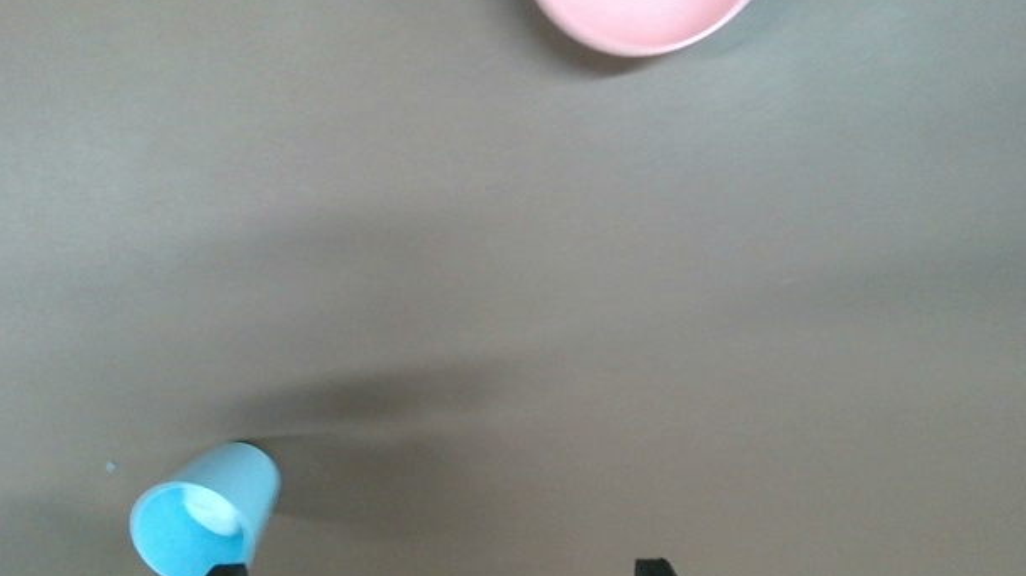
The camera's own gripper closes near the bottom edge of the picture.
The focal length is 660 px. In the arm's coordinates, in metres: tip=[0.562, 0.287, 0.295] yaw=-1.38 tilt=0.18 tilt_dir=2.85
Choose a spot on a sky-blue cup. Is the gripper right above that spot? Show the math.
Sky-blue cup: at (201, 521)
Where the gripper would land: (504, 301)
Error right in the image ≈ -0.211 m
Error up in the image ≈ -0.149 m
Image right, in the arm's axes = (cos(yaw), sin(yaw)) = (cos(-1.38), sin(-1.38)) = (0.190, -0.982)
Image up, in the arm's axes = (-sin(yaw), cos(yaw)) = (0.982, 0.190)
Move = error right * image right + error up * image up = -0.211 * (0.190, -0.982) + (-0.149) * (0.982, 0.190) = (-0.186, 0.179) m
New position = tip + move = (0.562, 0.287) + (-0.186, 0.179) = (0.376, 0.466) m
Distance to move = sqrt((-0.186)^2 + 0.179^2) = 0.258 m
Lined up (within 0.02 m)? 0.258 >= 0.02, so no
